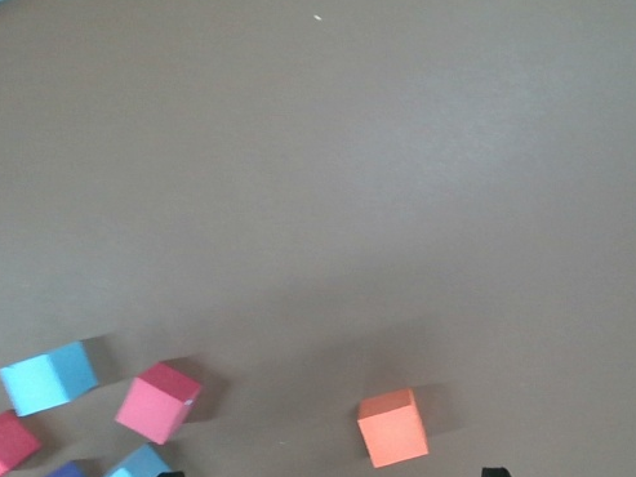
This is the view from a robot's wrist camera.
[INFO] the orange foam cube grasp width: 6.9 centimetres
